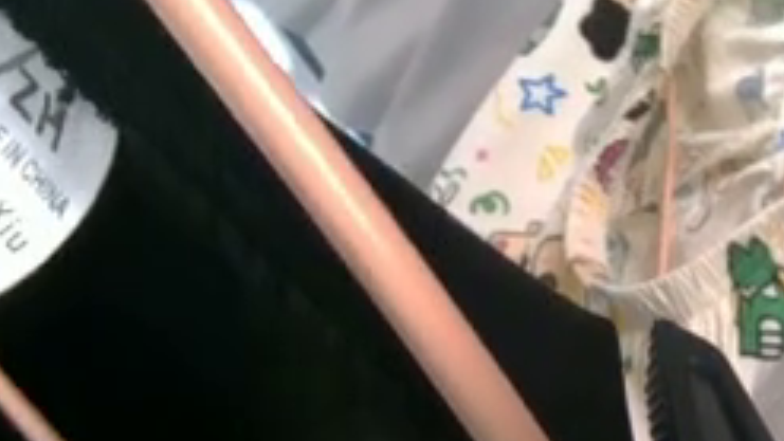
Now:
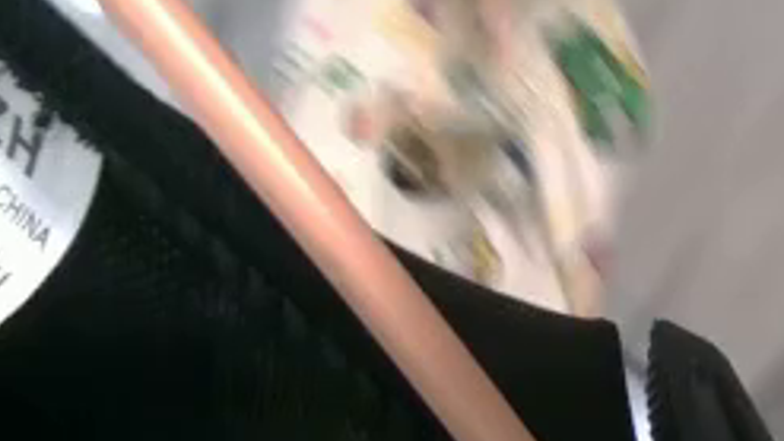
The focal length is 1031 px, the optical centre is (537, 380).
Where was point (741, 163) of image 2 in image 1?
out of view
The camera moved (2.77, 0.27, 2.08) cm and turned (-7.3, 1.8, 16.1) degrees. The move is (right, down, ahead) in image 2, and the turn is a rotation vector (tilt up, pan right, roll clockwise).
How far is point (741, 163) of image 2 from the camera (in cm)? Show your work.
In image 1: out of view, so can't triangulate
Depth: about 114.2 cm
